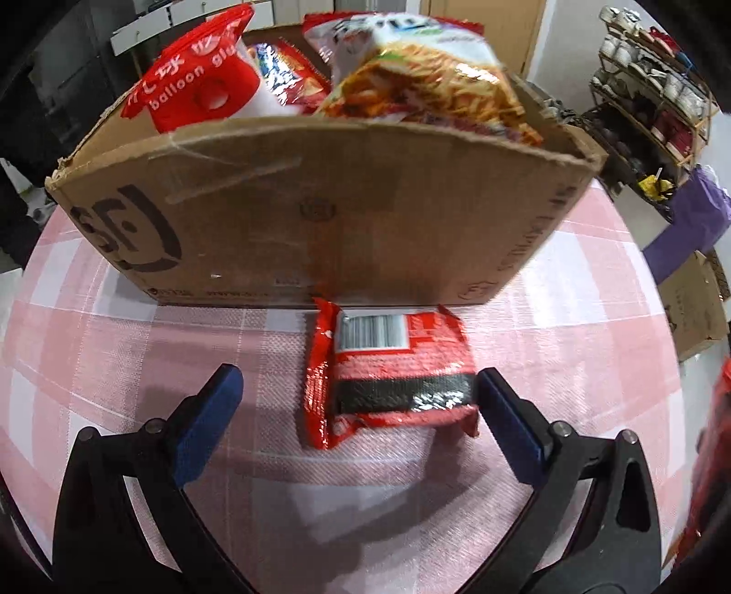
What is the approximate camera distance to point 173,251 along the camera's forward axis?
0.364 feet

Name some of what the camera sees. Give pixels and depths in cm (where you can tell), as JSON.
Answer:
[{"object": "tabletop", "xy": [114, 347]}, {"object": "snack bags", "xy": [425, 73]}, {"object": "red packet", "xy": [393, 379], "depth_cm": 12.2}, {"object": "cardboard box", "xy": [320, 215], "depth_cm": 9.5}]

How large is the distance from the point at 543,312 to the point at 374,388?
0.148 m

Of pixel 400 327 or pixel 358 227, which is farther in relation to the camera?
pixel 400 327

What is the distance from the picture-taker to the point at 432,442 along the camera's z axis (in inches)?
5.38

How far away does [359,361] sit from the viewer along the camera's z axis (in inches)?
5.04

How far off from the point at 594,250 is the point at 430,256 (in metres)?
0.234

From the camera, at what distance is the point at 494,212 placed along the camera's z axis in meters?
0.090

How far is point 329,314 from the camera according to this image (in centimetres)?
15.2

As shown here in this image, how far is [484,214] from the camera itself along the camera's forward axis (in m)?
0.091

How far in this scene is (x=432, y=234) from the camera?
0.340 feet

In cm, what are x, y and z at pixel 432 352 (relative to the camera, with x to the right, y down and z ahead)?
(3.5, 2.9, 12.9)

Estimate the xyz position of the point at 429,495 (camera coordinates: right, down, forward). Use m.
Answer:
(0.039, 0.112, 0.121)

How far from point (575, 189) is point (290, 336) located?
0.163m

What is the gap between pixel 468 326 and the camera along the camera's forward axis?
168mm

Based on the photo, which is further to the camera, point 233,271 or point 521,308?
point 521,308

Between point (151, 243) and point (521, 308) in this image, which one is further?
point (521, 308)
